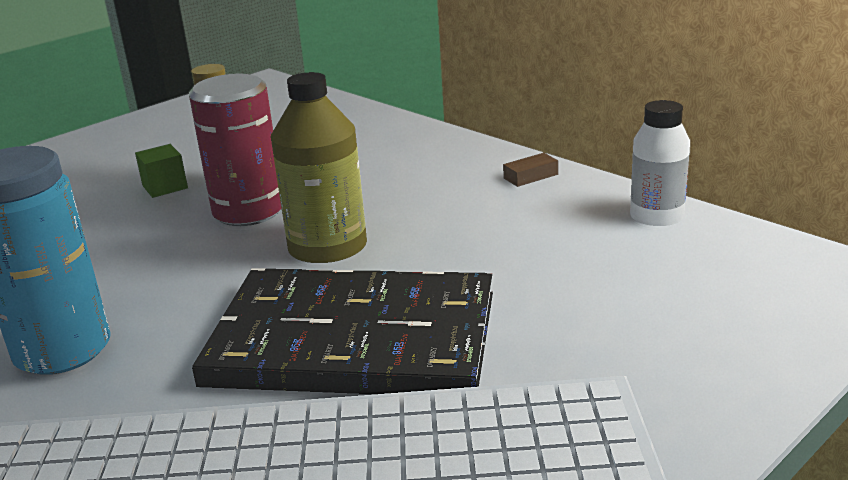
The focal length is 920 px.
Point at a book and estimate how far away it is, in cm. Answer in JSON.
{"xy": [350, 332], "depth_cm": 63.0}
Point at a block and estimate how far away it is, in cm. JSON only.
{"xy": [530, 169], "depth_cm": 85.5}
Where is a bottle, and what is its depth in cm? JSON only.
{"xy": [318, 175], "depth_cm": 71.5}
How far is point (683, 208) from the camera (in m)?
0.774
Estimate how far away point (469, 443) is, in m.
0.527
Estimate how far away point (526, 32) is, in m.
1.319
